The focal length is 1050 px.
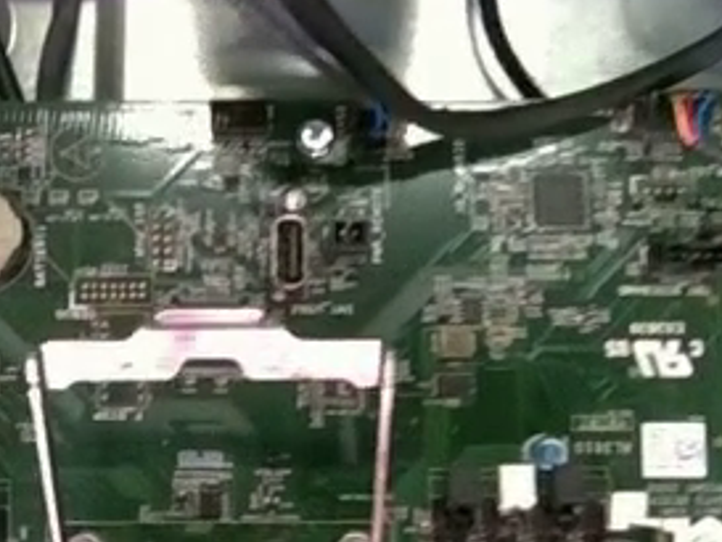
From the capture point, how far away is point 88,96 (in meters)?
0.240

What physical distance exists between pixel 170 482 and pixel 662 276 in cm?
11.2

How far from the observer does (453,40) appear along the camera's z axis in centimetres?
24.8

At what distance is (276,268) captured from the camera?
0.208 metres

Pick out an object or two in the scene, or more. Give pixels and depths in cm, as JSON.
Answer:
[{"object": "green motherboard", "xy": [601, 326], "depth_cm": 22.6}]

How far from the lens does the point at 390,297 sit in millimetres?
223

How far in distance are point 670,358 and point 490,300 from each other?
1.56 inches

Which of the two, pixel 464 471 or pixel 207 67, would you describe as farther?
pixel 207 67

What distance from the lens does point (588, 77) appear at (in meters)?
0.249

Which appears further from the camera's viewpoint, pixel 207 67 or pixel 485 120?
pixel 207 67

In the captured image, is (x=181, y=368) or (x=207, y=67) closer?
(x=181, y=368)

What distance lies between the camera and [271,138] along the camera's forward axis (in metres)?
0.227

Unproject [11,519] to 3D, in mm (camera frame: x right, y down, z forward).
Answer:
(-72, 51, 207)

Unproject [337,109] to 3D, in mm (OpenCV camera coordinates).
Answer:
(-6, -34, 230)

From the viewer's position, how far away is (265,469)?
0.701 ft

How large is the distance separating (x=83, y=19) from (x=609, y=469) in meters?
0.154

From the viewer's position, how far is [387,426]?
214 millimetres

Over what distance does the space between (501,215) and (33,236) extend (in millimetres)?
99
